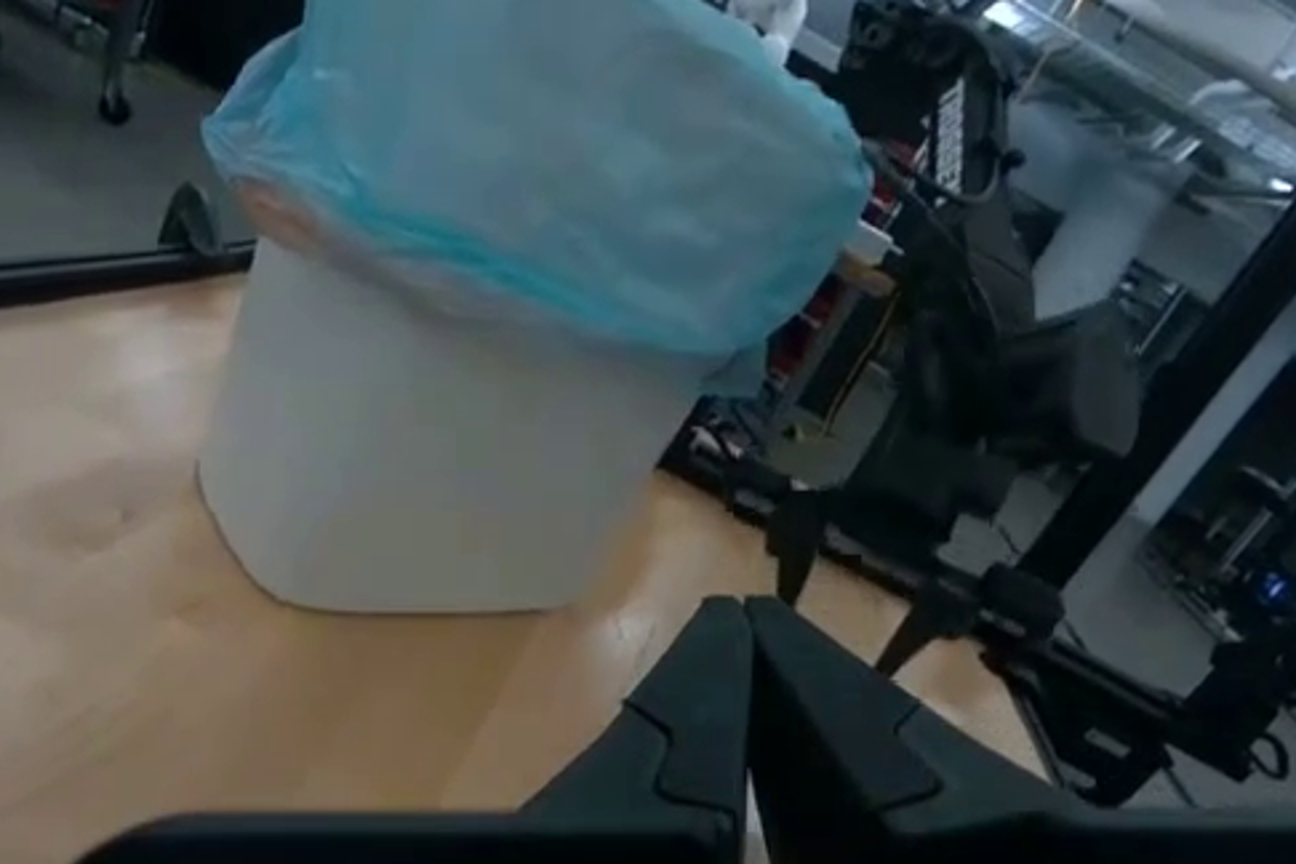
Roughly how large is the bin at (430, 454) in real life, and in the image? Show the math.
Physical size ≈ 20.5 cm
Opposite edges: (216, 403), (627, 517)
Size in pixels = √((627 − 216)² + (517 − 403)²) = 427 px
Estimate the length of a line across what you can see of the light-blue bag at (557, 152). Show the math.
Physical size ≈ 25.5 cm
Opposite edges: (231, 93), (861, 208)
Size in pixels = √((861 − 231)² + (208 − 93)²) = 640 px
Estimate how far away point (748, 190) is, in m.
0.341
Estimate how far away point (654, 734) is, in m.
0.069
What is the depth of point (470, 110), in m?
0.303
